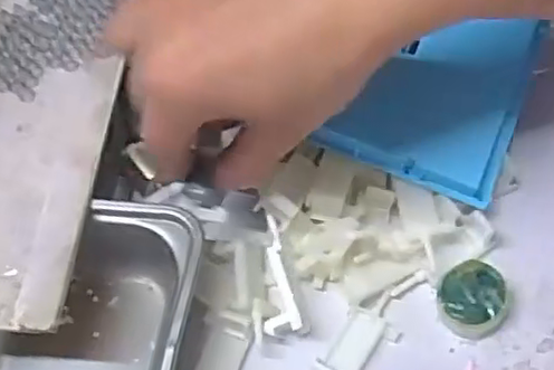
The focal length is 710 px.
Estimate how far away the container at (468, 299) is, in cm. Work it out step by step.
Edges: (472, 259), (472, 339)
Actual size ≈ 3.8 cm
Apparent size = 339 - 259 = 80 px
Distance from the camera = focal length · actual size / apparent size = 710 · 3.8 / 80 = 33.7 cm
